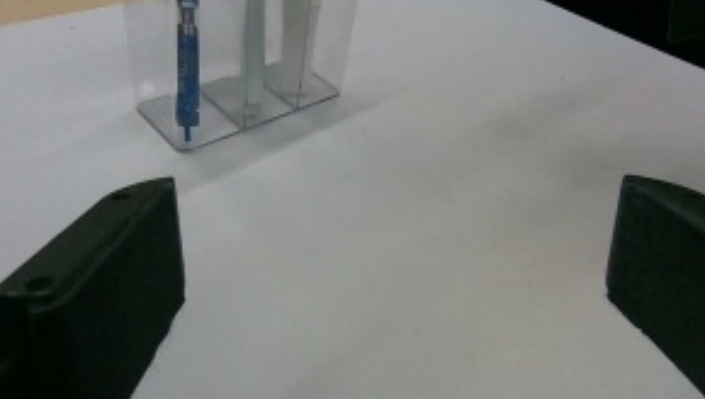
From the look of it, the blunt white cylinder at pixel <297, 20> is 295 millimeters from the camera.
The range from the camera to the slim blue pen at pixel <185, 8> is 242 millimeters.
The camera is separated from point <113, 295> by 75 millimeters.
The direct distance between point <686, 217> and point <509, 30> works out to 478 millimeters.
From the lens, point <93, 368> is about 71 millimeters away.
From the viewpoint of this photo, point <509, 30> is 505 millimeters away.
